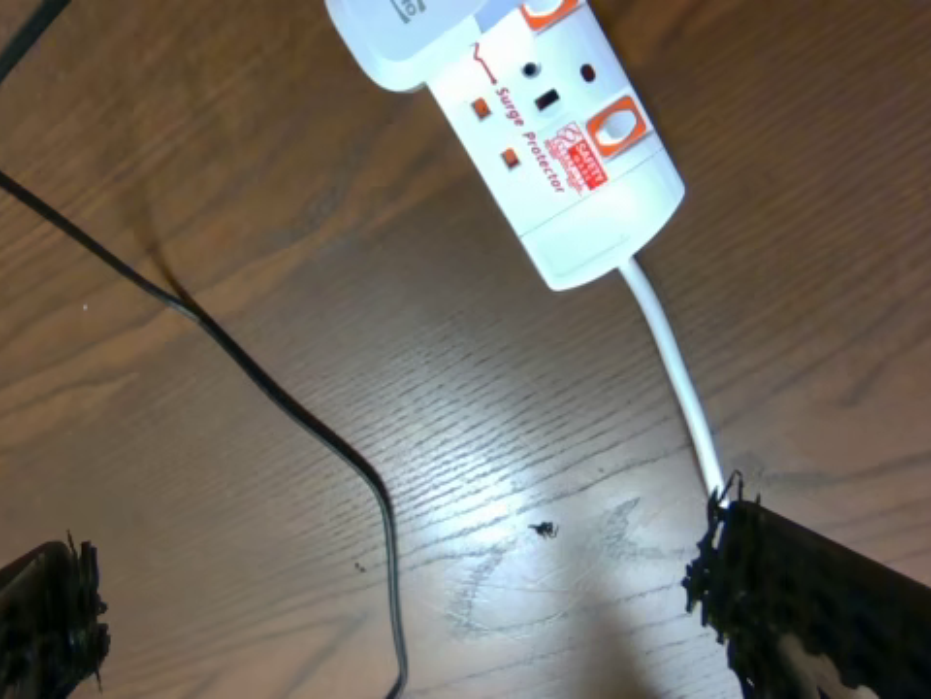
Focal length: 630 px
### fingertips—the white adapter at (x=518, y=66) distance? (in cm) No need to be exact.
21 cm

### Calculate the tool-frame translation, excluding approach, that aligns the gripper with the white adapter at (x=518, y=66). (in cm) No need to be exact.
5 cm to the right, 7 cm up

